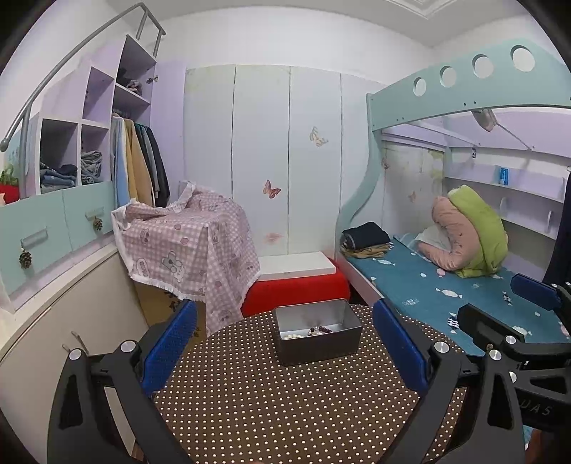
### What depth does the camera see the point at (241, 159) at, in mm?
1461 mm

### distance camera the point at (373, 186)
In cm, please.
162.1 cm

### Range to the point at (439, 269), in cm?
124.6 cm

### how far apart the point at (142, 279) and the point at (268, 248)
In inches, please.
40.0 in

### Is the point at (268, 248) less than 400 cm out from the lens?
Yes

